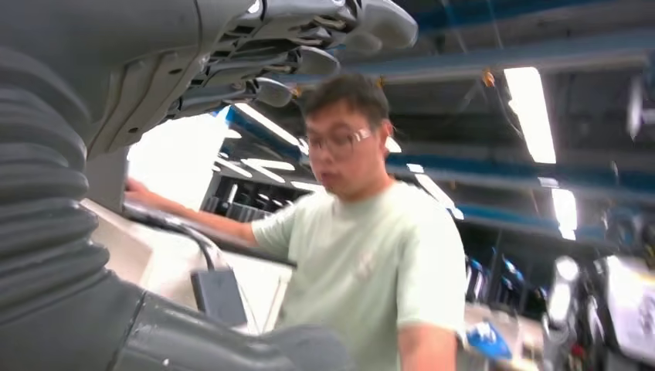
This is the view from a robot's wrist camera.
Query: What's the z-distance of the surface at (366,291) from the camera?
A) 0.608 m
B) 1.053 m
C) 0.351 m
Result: A) 0.608 m
